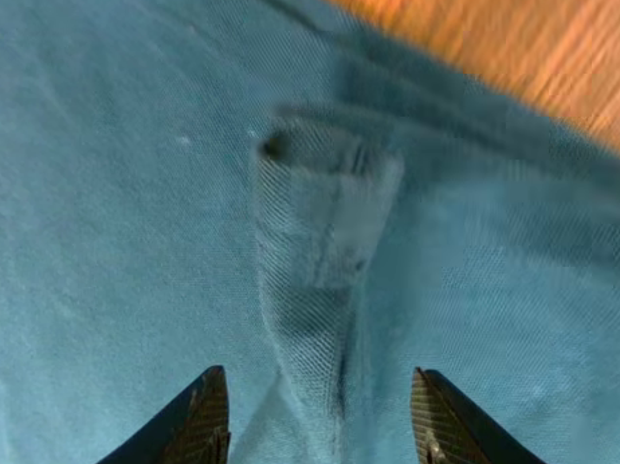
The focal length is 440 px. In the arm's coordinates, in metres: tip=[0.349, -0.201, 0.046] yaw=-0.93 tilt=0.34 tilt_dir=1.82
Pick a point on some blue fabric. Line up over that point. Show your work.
Blue fabric: at (141, 248)
Going straight down, the gripper lands at: (382, 286)
Offset right in the picture ≈ -0.099 m
Offset up in the picture ≈ 0.001 m
Picture right, in the arm's axes = (cos(yaw), sin(yaw)) = (cos(-0.93), sin(-0.93)) = (0.598, -0.802)
Picture up, in the arm's axes = (-sin(yaw), cos(yaw)) = (0.802, 0.598)
Move = offset right × picture right + offset up × picture up = -0.099 × (0.598, -0.802) + 0.001 × (0.802, 0.598) = (-0.058, 0.080) m
Target = tip + move = (0.349, -0.201) + (-0.058, 0.080) = (0.291, -0.121) m
Length of the move = √((-0.058)² + 0.080²) = 0.099 m
Lined up before the move (within 0.02 m)? 0.099 ≥ 0.02, so no
